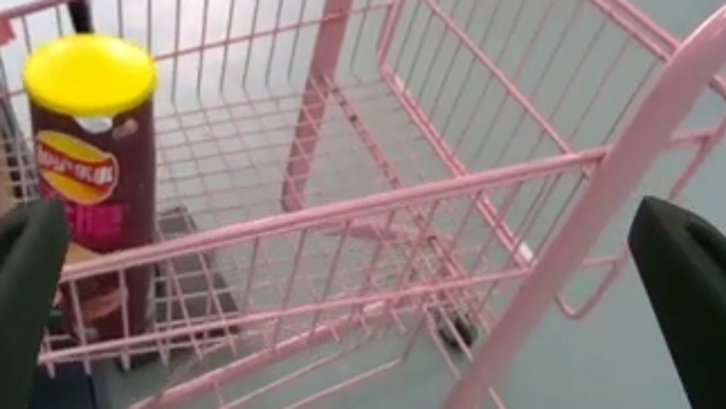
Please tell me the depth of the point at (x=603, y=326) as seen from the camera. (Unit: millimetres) 1306 mm.
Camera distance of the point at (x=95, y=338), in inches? 19.1 in.
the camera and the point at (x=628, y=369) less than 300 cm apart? Yes.
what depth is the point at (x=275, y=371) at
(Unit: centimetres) 115.5 cm.
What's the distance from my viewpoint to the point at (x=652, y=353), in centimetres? 127.0 cm.
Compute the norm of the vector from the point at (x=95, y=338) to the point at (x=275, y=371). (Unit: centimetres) 69.3 cm.
